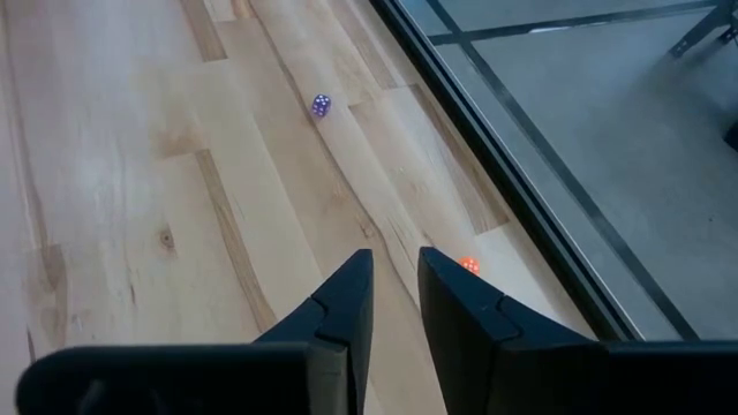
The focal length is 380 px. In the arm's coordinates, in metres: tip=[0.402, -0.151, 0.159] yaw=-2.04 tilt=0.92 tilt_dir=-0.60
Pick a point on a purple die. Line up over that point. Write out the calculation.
Purple die: pixel (321, 103)
Spot straight below the gripper: (338, 362)
Gap right in the picture: about -0.028 m
Gap up in the picture: about 0.213 m
Picture right, in the arm's axes = (cos(yaw), sin(yaw)) = (cos(-2.04), sin(-2.04)) = (-0.452, -0.892)
Picture up, in the arm's axes = (-sin(yaw), cos(yaw)) = (0.892, -0.452)
Move = gap right * picture right + gap up * picture up = -0.028 * (-0.452, -0.892) + 0.213 * (0.892, -0.452) = (0.203, -0.071) m
New position = tip + move = (0.402, -0.151) + (0.203, -0.071) = (0.605, -0.222) m
Length of the move = sqrt(0.203^2 + (-0.071)^2) = 0.215 m
Lined up before moving (within 0.02 m)? 0.215 >= 0.02, so no
